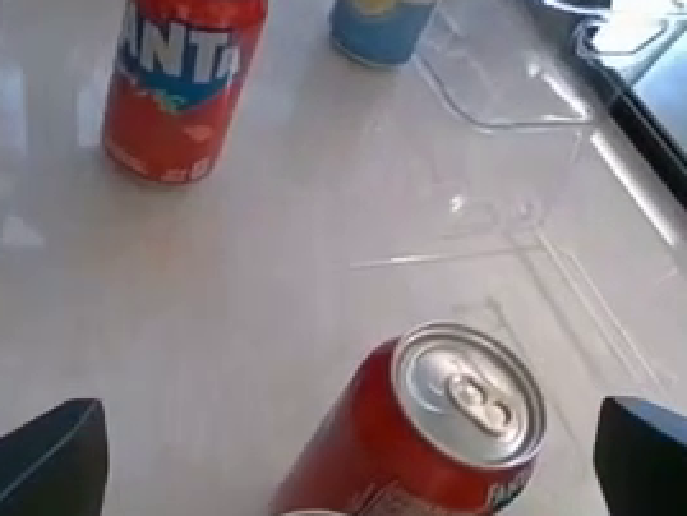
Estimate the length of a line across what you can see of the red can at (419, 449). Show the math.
Physical size ≈ 6.1 cm
Edge pixels: (341, 397), (504, 506)
Size in the image = sqrt((504 - 341)^2 + (506 - 397)^2) = 196 px
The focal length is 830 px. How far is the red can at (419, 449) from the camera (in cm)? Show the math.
Depth = focal length * physical size / size in the image = 830 * 6.1 / 196 = 25.8 cm
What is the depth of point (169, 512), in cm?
33.8
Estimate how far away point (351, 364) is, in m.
0.418
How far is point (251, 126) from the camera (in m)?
0.515
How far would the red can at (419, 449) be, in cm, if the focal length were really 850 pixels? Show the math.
Depth = focal length * physical size / size in the image = 850 * 6.1 / 196 = 26.5 cm
